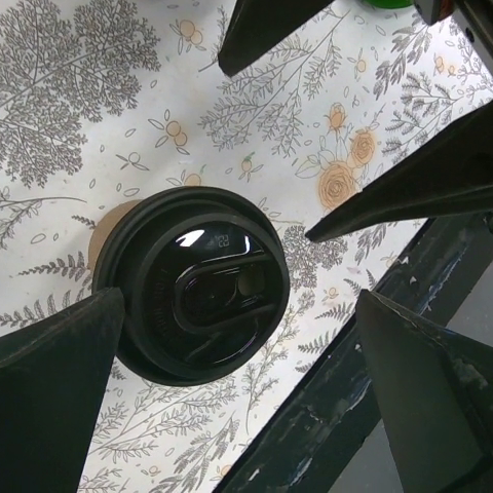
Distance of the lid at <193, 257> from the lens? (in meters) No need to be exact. Along the camera's viewing axis, the lid at <193, 257> is 0.16 m out.
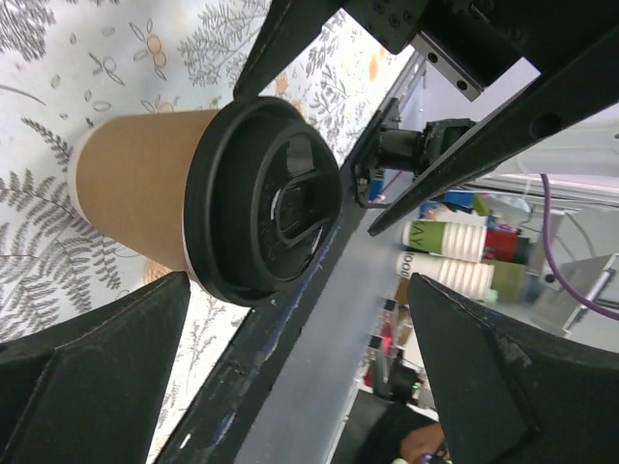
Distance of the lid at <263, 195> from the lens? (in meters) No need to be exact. Along the camera's viewing axis, the lid at <263, 195> is 0.13 m out.
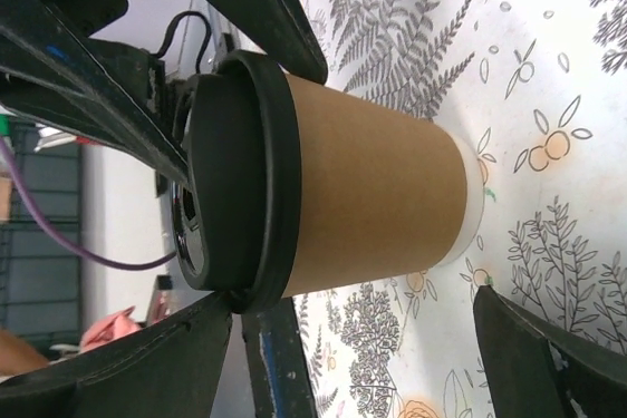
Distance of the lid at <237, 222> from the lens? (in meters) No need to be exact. Along the camera's viewing axis, the lid at <237, 222> is 0.12 m out.
